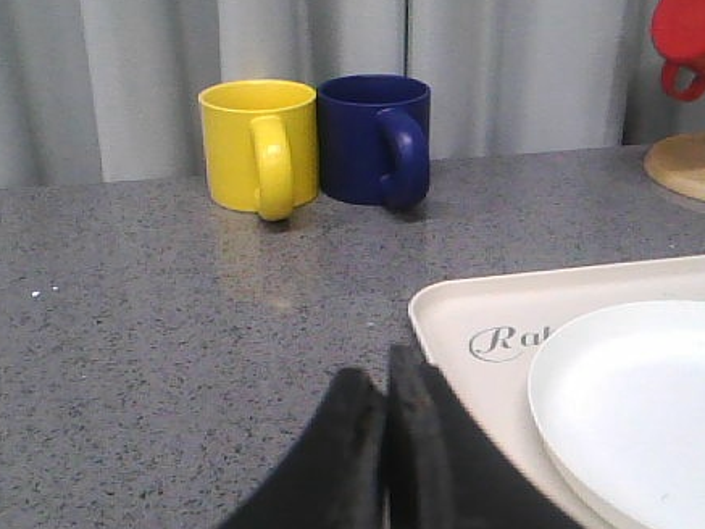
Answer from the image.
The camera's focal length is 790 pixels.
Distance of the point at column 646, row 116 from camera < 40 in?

yes

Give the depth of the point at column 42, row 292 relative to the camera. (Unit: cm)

roughly 50.3 cm

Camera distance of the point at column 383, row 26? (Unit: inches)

roughly 25.2 in

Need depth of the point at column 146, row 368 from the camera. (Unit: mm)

roughly 427 mm

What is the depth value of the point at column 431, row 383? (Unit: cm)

roughly 11.0 cm

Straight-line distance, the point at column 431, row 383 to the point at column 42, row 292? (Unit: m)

roughly 0.442 m

